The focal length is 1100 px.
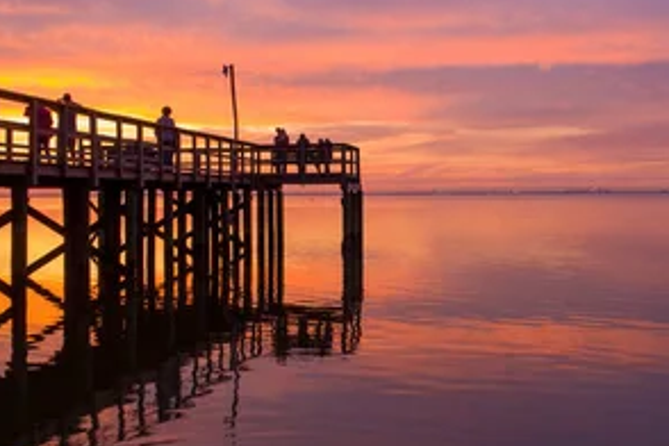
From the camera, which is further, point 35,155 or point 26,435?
point 35,155

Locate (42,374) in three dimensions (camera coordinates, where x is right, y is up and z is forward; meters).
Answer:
(-4.63, -2.40, 17.90)

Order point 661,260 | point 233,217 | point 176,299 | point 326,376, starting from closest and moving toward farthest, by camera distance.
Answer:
point 326,376 < point 176,299 < point 233,217 < point 661,260

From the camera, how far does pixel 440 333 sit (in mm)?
23200

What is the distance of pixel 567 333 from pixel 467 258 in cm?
2434

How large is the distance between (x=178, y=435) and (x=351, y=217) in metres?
28.3

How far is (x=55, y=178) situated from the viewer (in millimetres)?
23183

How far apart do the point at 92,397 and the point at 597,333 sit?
37.0ft

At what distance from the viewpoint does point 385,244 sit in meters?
59.3

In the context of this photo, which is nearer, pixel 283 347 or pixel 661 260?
pixel 283 347

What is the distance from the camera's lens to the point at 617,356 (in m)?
19.9

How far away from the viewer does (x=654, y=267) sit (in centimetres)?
4138

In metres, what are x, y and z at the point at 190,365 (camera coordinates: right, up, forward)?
(-2.47, -2.44, 19.20)

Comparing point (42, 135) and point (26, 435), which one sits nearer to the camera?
point (26, 435)

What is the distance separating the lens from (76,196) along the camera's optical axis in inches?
985

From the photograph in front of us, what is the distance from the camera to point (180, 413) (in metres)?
14.9

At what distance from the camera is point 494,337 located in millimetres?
22179

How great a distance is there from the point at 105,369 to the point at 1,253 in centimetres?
3242

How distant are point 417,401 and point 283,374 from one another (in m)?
3.13

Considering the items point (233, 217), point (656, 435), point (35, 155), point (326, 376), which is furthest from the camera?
point (233, 217)

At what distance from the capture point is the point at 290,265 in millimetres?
44195

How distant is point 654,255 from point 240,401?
36.2 meters

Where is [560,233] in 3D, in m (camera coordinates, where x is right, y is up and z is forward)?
(15.38, -0.71, 73.79)
